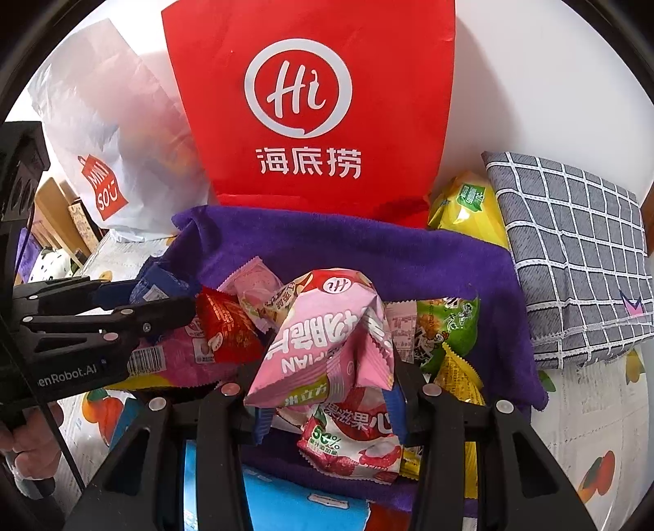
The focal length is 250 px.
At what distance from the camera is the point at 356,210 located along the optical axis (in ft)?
0.743

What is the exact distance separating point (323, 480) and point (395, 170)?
0.220 m

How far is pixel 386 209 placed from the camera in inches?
8.62

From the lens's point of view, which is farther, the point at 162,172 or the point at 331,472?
the point at 162,172

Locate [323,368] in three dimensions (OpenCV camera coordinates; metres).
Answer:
(-0.003, 0.031, 0.082)

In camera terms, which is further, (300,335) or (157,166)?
(157,166)

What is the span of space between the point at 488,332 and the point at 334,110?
0.694 ft

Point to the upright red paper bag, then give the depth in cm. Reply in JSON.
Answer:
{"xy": [310, 102], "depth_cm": 15.2}

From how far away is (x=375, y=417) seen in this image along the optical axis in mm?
120

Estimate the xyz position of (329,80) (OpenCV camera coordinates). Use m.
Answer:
(-0.002, -0.138, 0.136)

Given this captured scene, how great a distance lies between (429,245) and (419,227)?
0.072 feet

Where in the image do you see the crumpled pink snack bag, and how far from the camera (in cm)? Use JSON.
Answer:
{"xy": [327, 335], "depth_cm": 8.7}

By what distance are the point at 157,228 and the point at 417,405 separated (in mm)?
336

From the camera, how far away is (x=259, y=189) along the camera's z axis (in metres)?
0.235

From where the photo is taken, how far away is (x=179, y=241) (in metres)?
0.229

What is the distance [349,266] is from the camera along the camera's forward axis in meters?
0.233

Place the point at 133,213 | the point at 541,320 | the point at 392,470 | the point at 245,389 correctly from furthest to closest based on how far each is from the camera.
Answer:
the point at 133,213 → the point at 541,320 → the point at 392,470 → the point at 245,389

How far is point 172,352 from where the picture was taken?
0.438 ft

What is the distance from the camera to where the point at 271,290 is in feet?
0.641
